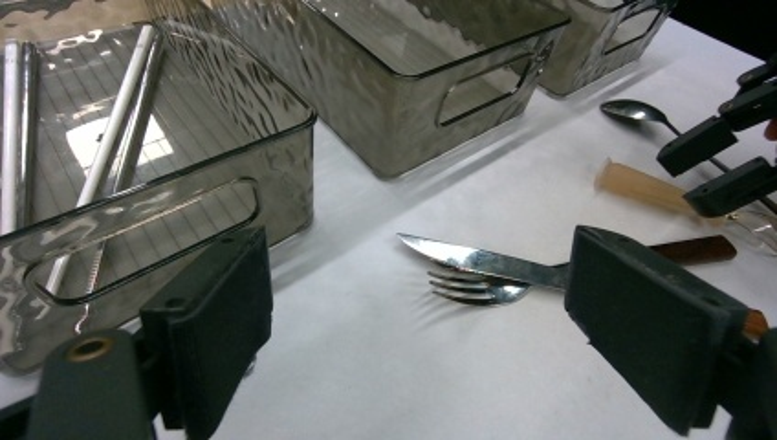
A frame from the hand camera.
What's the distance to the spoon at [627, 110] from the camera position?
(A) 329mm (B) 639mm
A
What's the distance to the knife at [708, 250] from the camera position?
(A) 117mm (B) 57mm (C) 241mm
C
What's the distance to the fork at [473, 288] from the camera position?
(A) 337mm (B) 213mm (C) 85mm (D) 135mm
B
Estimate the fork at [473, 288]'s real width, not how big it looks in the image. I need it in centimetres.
1.7cm
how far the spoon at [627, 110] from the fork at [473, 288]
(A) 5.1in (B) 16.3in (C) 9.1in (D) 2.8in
C
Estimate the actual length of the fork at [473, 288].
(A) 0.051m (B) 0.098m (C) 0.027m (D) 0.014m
A
